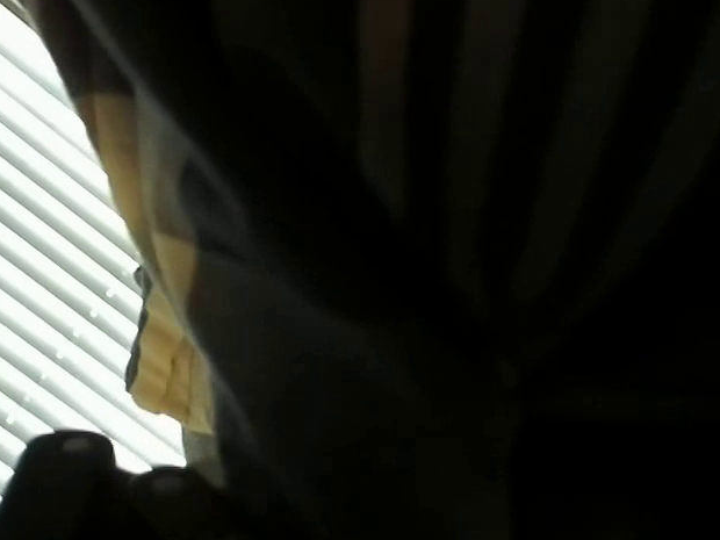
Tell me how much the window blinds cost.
I can't tell the price of the blinds from a photo.
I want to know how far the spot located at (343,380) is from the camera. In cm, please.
11.3
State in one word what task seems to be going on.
Unclear
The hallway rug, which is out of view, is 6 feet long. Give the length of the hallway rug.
The hallway rug is 6 feet long.
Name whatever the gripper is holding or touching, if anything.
Possibly dark fabric; too dark to be sure
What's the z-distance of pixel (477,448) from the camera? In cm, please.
11.4
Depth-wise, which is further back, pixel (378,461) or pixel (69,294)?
pixel (69,294)
